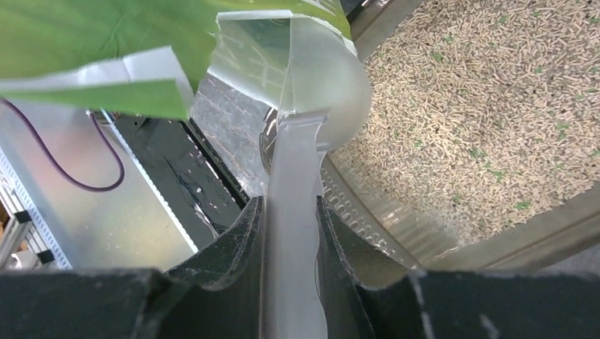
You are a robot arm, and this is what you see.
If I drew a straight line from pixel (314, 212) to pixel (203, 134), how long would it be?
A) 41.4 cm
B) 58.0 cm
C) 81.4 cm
A
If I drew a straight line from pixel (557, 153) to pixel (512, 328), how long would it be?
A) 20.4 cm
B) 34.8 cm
B
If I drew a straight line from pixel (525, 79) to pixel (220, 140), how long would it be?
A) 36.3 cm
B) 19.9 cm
A
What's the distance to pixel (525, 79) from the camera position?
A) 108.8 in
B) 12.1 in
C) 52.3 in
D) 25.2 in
B
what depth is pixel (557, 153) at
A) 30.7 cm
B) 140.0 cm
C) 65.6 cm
A
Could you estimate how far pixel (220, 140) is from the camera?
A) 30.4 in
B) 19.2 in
B
